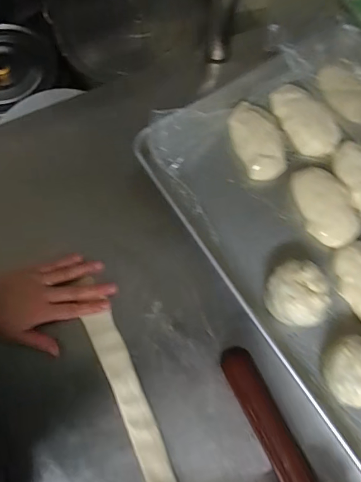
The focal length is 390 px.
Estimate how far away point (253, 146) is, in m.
0.54
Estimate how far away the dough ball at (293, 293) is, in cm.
48.9
